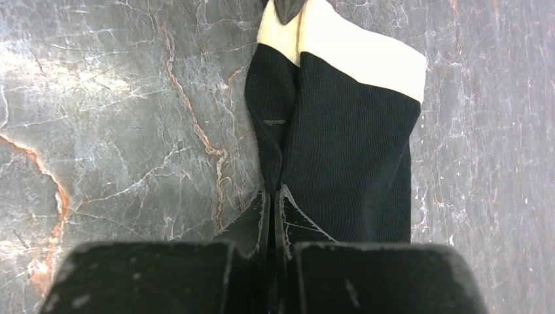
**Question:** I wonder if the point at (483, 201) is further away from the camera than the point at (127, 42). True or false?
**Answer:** True.

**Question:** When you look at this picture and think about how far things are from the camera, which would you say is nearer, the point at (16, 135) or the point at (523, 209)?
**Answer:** The point at (16, 135).

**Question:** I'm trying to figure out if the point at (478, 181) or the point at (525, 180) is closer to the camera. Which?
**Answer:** The point at (478, 181).

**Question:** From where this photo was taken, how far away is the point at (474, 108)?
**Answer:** 294 mm.

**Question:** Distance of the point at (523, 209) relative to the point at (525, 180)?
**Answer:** 38 mm.

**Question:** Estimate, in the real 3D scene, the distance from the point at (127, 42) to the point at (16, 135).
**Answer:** 54 mm.

